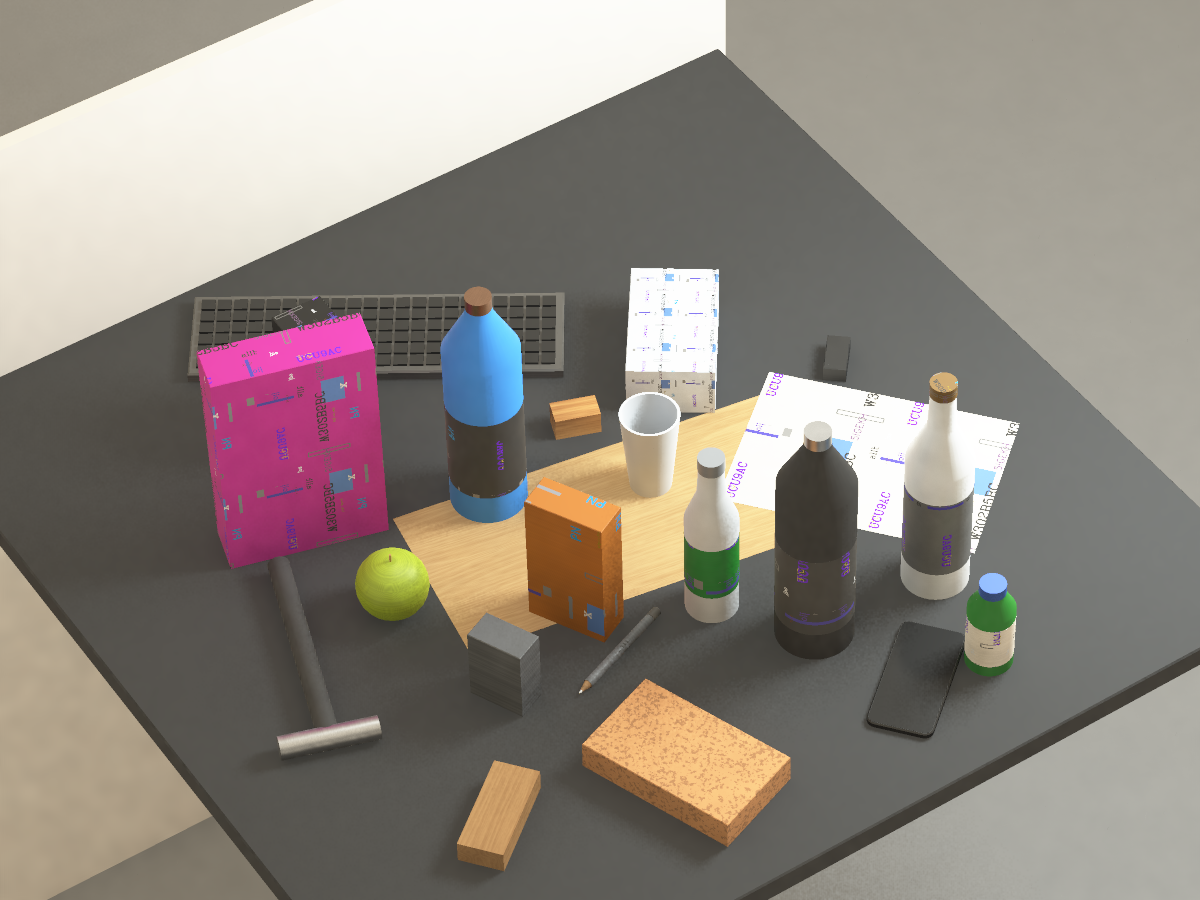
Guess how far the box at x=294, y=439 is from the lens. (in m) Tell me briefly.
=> About 4.98 meters from the camera.
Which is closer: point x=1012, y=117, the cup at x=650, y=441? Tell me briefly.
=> The cup at x=650, y=441 is closest.
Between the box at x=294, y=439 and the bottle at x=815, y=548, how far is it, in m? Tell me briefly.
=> I'd say 0.59 meters.
